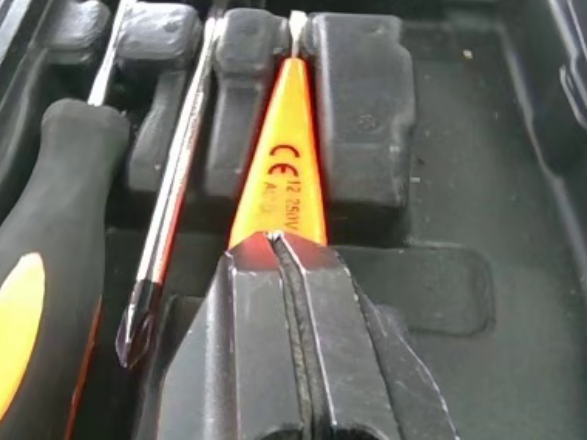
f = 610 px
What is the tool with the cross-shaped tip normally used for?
turning screws
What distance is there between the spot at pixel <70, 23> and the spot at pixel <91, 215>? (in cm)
~5.6 cm
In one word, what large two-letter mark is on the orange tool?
CE
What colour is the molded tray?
black
